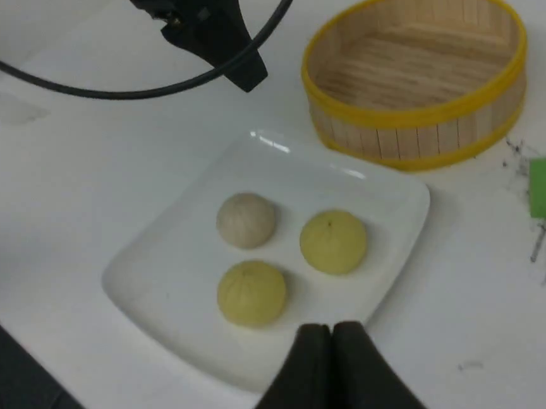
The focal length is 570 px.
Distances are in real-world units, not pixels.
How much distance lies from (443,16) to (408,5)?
0.042 m

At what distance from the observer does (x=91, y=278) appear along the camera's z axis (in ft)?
1.793

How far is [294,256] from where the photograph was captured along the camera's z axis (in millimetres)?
493

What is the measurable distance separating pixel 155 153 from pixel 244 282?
279 mm

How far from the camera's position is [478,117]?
1.642 feet

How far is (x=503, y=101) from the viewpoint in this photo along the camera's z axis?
0.509 m

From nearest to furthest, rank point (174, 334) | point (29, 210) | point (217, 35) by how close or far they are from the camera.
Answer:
point (217, 35) → point (174, 334) → point (29, 210)

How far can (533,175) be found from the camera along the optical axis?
0.448 m

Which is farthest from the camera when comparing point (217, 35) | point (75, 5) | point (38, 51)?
point (75, 5)

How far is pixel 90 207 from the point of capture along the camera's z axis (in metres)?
0.621

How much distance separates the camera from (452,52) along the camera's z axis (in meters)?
0.601

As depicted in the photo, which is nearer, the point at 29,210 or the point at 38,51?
the point at 29,210

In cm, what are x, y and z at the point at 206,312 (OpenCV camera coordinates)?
(-5.5, 8.9, 47.6)

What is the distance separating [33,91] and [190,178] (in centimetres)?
36.2

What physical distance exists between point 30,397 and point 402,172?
0.387m

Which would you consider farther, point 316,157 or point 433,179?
point 316,157

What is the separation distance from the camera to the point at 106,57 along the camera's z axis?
857mm

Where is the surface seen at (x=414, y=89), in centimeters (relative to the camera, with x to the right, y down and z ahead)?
(14.3, -11.7, 57.5)

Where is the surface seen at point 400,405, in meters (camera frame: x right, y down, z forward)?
(0.018, 0.029, 0.081)

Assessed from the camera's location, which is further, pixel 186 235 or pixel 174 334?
pixel 186 235

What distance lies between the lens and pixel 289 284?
47.3 cm

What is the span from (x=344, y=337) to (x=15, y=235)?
23.13 inches

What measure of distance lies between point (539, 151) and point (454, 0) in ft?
0.685
